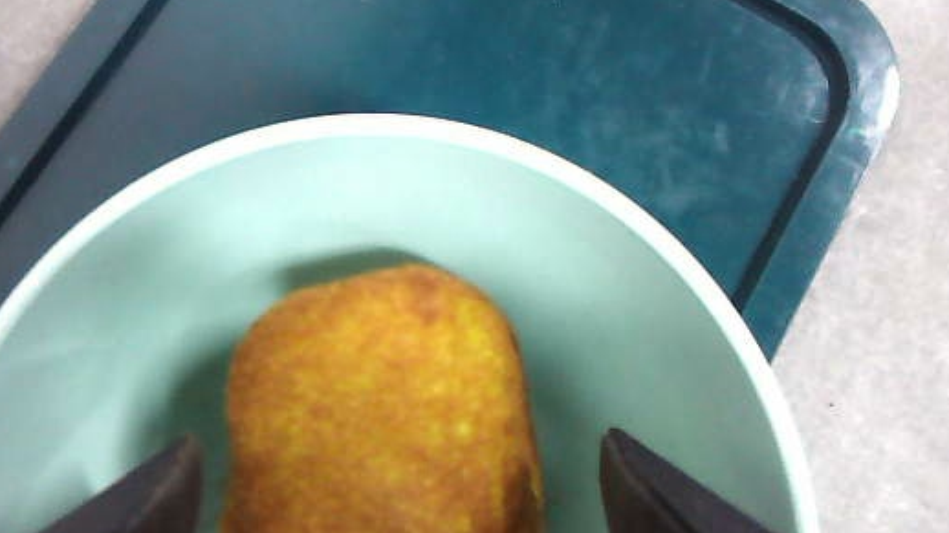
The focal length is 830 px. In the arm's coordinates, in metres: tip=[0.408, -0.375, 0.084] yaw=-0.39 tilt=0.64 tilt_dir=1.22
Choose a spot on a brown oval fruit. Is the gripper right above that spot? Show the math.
Brown oval fruit: pixel (381, 486)
Spot straight below the gripper: (411, 458)
Error right in the image ≈ -0.005 m
Error up in the image ≈ -0.004 m
Image right, in the arm's axes = (cos(yaw), sin(yaw)) = (cos(-0.39), sin(-0.39)) = (0.925, -0.380)
Image up, in the arm's axes = (-sin(yaw), cos(yaw)) = (0.380, 0.925)
Move = error right × image right + error up × image up = -0.005 × (0.925, -0.380) + (-0.004) × (0.380, 0.925) = (-0.006, -0.002) m
New position = tip + move = (0.408, -0.375) + (-0.006, -0.002) = (0.402, -0.377) m
Distance to move = √((-0.006)² + (-0.002)²) = 0.006 m
Lined up (within 0.02 m)? 0.006 < 0.02, so yes
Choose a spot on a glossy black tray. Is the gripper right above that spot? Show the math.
Glossy black tray: pixel (537, 0)
Spot straight below the gripper: (411, 458)
Error right in the image ≈ 0.028 m
Error up in the image ≈ 0.105 m
Image right, in the arm's axes = (cos(yaw), sin(yaw)) = (cos(-0.39), sin(-0.39)) = (0.925, -0.380)
Image up, in the arm's axes = (-sin(yaw), cos(yaw)) = (0.380, 0.925)
Move = error right × image right + error up × image up = 0.028 × (0.925, -0.380) + 0.105 × (0.380, 0.925) = (0.066, 0.086) m
New position = tip + move = (0.408, -0.375) + (0.066, 0.086) = (0.474, -0.289) m
Distance to move = √(0.066² + 0.086²) = 0.108 m
Lined up (within 0.02 m)? 0.108 ≥ 0.02, so no
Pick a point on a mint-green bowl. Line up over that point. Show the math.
Mint-green bowl: pixel (629, 314)
Spot straight below the gripper: (411, 458)
Error right in the image ≈ 0.035 m
Error up in the image ≈ 0.023 m
Image right, in the arm's axes = (cos(yaw), sin(yaw)) = (cos(-0.39), sin(-0.39)) = (0.925, -0.380)
Image up, in the arm's axes = (-sin(yaw), cos(yaw)) = (0.380, 0.925)
Move = error right × image right + error up × image up = 0.035 × (0.925, -0.380) + 0.023 × (0.380, 0.925) = (0.041, 0.008) m
New position = tip + move = (0.408, -0.375) + (0.041, 0.008) = (0.449, -0.367) m
Distance to move = √(0.041² + 0.008²) = 0.042 m
Lined up already (within 0.02 m)? 0.042 ≥ 0.02, so no
